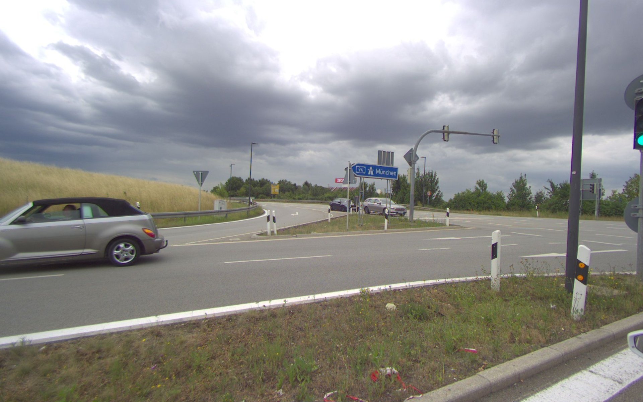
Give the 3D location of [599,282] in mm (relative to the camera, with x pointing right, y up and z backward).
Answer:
(4881, -1338, -5838)

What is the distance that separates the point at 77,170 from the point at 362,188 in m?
47.4

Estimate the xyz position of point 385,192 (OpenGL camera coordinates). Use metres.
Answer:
(10.95, 1.81, -58.70)

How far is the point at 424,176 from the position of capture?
51.1m

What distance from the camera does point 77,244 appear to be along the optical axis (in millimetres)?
6974

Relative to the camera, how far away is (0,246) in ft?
21.0

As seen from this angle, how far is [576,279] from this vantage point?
6098 millimetres

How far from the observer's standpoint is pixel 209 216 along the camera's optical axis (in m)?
21.2

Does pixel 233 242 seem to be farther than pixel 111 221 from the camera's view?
Yes

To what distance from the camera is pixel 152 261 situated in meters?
7.64

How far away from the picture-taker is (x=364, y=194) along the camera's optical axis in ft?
221

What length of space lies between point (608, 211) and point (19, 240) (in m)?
49.9

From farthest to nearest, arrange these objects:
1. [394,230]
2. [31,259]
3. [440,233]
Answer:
[394,230]
[440,233]
[31,259]

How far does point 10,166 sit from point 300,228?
3001cm

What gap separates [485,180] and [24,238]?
158 feet

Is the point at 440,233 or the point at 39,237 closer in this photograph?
the point at 39,237

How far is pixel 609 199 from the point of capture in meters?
37.9

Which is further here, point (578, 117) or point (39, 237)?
point (39, 237)

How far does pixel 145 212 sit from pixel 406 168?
54.7 feet

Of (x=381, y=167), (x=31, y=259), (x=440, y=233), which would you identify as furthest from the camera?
(x=381, y=167)

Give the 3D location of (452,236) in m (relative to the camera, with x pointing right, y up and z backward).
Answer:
(5.21, -1.28, -13.36)

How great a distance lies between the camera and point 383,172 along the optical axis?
1982 centimetres

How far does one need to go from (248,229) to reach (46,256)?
843 cm
